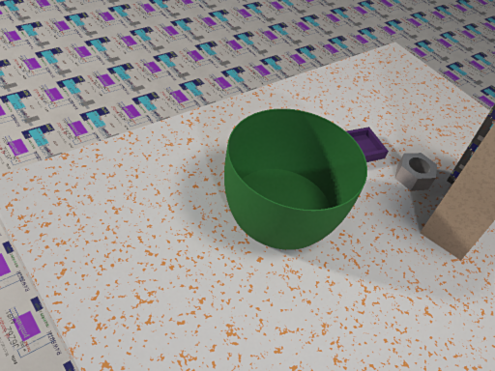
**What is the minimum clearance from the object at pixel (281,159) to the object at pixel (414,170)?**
0.085m.

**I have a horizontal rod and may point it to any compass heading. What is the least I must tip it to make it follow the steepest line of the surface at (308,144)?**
82°.

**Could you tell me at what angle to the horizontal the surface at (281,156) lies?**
73°.

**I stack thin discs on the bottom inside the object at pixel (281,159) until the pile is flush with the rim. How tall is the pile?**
0.073m.

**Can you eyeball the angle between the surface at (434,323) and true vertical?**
90°.

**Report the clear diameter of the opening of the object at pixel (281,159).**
0.127m.

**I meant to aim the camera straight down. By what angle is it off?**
43°.

